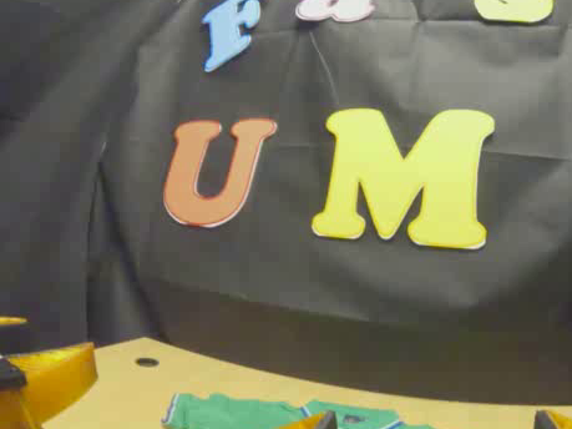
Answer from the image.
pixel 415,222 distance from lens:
71.8 centimeters.
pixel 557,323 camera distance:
56.4 centimeters.
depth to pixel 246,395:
69.7 centimeters.
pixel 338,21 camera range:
93.1 centimeters.
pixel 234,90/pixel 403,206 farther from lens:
Pixel 234,90.
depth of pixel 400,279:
70.7 centimeters.
